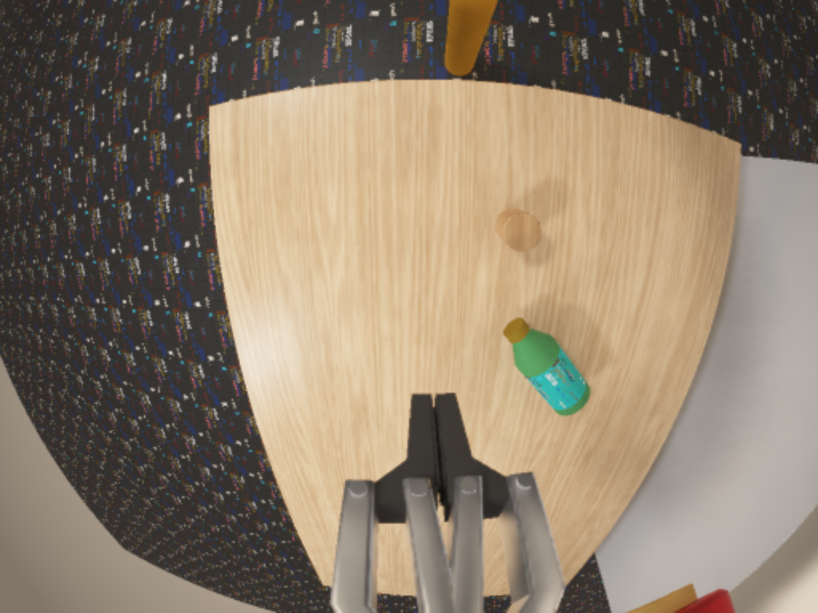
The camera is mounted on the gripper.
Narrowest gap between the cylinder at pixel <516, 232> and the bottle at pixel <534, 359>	8.5 centimeters
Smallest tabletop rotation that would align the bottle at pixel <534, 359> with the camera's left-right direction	47 deg
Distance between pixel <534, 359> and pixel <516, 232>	15.0 centimeters
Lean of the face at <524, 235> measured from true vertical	90 deg
